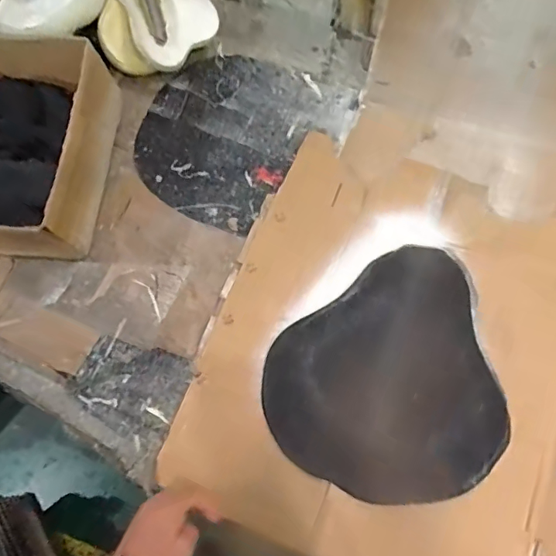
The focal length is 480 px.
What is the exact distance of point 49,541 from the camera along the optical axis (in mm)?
1285

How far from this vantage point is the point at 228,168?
0.846 meters

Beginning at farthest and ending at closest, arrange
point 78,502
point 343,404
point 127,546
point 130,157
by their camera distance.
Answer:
point 78,502 → point 130,157 → point 343,404 → point 127,546

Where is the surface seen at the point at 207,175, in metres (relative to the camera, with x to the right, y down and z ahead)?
(-0.123, -0.179, 0.843)

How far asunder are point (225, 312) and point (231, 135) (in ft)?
1.093

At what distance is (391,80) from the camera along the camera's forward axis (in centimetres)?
83.4

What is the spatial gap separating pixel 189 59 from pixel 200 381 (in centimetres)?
61.8

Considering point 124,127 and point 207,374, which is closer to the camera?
point 207,374

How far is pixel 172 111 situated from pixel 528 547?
2.842ft

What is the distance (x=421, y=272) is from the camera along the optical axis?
0.725 meters

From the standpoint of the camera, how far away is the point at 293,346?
69.9cm

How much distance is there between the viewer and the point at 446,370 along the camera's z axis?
651 millimetres

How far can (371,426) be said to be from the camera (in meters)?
0.642

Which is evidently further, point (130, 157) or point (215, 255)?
point (130, 157)

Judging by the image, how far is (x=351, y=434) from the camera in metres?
0.643

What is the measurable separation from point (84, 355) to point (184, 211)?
10.93 inches

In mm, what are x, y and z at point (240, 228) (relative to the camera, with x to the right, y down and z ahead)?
(-62, -81, 799)

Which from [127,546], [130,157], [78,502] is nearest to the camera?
[127,546]

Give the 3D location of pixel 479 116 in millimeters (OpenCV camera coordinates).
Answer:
(346, -276, 823)

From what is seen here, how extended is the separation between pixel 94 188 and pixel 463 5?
65.0cm

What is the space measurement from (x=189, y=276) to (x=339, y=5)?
599 mm

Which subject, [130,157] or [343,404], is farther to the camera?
[130,157]

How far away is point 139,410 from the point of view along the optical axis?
2.334 feet
